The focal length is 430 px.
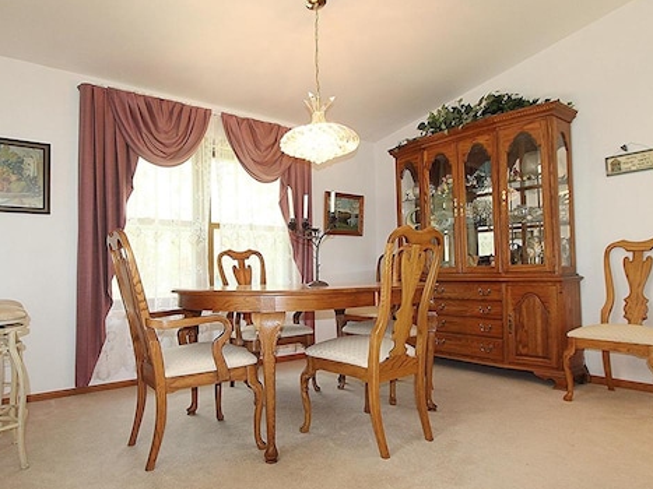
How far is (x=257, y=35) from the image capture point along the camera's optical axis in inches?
114

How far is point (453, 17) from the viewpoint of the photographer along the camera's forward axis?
9.93 ft

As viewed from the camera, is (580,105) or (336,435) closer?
(336,435)

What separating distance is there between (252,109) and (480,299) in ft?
8.24

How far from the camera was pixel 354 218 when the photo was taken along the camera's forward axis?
470cm

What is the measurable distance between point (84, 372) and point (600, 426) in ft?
10.3

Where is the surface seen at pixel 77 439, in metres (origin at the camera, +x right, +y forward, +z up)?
(-1.25, 2.05, -0.98)

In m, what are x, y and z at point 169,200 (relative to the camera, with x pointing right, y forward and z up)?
(-1.26, 3.39, 0.35)

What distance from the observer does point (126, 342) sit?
3114 millimetres

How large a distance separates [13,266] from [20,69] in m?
1.33

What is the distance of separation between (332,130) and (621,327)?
212 centimetres

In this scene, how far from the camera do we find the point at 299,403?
2688mm

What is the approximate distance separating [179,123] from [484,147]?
242 centimetres

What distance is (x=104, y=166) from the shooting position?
301 centimetres

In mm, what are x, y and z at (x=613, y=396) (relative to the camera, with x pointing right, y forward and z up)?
(1829, 2934, -981)

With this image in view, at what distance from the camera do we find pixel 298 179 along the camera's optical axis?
4135mm

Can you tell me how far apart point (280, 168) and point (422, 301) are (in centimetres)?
224

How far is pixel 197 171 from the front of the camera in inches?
140

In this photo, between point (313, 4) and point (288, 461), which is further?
point (313, 4)

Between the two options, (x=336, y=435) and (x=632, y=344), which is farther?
(x=632, y=344)

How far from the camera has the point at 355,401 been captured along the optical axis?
2.73 meters

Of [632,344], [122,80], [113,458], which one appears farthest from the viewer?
[122,80]

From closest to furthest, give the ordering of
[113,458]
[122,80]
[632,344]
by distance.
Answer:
[113,458] → [632,344] → [122,80]
